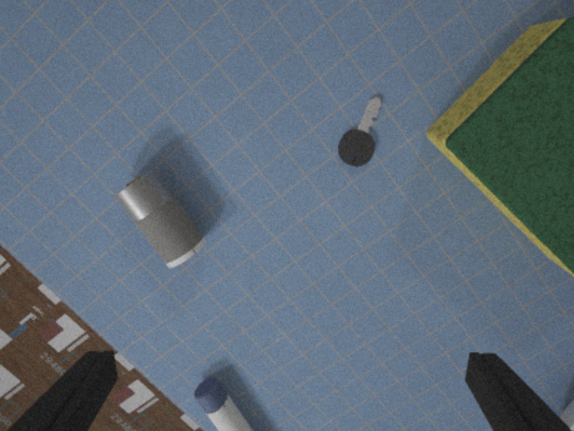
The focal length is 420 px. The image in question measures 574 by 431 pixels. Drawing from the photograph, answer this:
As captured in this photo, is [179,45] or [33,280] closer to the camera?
[179,45]

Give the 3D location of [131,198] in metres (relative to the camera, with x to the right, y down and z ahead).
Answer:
(-0.081, -0.009, 0.219)

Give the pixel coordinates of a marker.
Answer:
(230, 421)

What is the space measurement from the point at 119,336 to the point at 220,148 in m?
0.146

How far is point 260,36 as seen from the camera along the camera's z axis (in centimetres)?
21.6

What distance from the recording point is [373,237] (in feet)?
0.821

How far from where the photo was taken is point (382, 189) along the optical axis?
0.240 m

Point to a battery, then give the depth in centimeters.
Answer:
(161,219), 22.4 centimeters

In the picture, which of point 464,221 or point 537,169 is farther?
point 464,221

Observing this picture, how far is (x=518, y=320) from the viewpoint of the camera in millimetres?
266

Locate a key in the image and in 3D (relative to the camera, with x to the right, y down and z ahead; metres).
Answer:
[359,138], at (0.040, -0.042, 0.229)

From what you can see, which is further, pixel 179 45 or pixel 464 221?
pixel 464 221

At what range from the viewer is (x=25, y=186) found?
246 mm

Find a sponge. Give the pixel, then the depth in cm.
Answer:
[544,143], 19.2 cm

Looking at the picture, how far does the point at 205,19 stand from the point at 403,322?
0.213 metres

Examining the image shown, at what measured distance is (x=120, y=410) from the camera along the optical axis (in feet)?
4.899

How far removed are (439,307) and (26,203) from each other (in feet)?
0.855

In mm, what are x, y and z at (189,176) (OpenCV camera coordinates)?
(-56, -22, 241)

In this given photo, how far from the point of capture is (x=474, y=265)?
0.833 ft

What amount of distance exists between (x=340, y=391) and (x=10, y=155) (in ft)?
0.832

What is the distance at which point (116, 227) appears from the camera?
0.253 metres
